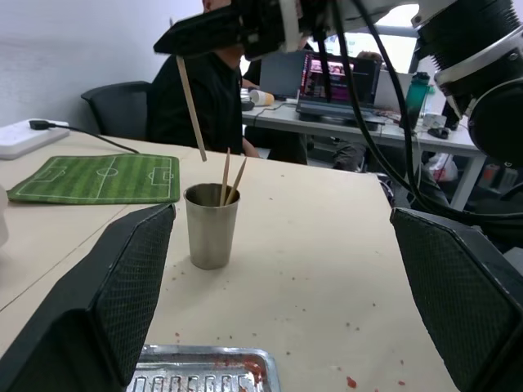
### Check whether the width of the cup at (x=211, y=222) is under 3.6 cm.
no

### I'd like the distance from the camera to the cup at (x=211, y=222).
34.1 cm

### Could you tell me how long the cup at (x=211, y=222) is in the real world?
9.9 cm

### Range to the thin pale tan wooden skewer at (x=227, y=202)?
36.7 cm

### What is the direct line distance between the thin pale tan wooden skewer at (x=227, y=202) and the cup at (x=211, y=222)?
3.7 cm

